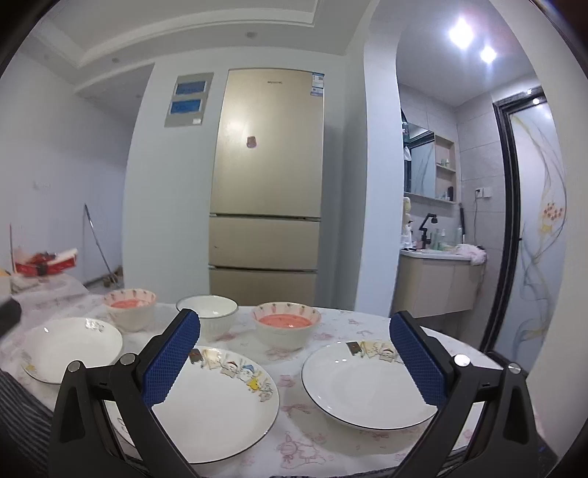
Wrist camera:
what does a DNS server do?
It translates domain names into IP addresses so computers can find each other.
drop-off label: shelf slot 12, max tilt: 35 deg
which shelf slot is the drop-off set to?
The drop-off is set to shelf slot 12.
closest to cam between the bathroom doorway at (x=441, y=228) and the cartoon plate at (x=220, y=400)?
The cartoon plate is closest.
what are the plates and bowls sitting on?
They're on a table with a light patterned covering.
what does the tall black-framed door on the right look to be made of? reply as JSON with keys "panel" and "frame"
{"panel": "glass", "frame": "metal"}
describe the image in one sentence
A gripper with two dark fingers faces a table set with white plates and bowls, with a tall fridge and a washbasin area in the background.
